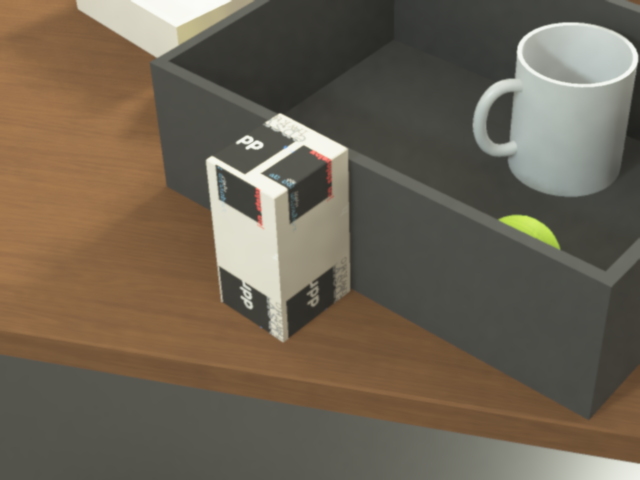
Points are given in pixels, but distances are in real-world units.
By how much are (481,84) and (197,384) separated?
16.06 inches

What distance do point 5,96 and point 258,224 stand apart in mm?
409

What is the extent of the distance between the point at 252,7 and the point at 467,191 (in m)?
0.23

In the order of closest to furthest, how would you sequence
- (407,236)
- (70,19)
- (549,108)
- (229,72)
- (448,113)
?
(407,236) → (549,108) → (229,72) → (448,113) → (70,19)

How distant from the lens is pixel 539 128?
0.97m

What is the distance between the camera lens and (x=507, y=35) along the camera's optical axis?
1090 mm

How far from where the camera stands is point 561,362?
815mm

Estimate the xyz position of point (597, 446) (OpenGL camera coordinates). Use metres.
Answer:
(0.184, -0.137, -0.833)

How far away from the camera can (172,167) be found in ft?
3.31

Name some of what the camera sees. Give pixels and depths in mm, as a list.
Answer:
- box [281, 225]: 823 mm

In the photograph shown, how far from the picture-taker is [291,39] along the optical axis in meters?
1.06

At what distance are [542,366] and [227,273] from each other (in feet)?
0.76

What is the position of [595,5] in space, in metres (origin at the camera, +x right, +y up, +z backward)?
(0.222, 0.189, -1.012)

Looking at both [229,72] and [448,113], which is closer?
[229,72]

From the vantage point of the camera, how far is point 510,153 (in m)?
1.01

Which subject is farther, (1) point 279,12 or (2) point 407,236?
(1) point 279,12

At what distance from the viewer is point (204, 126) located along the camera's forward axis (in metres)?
0.95

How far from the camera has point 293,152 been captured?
84.0 cm
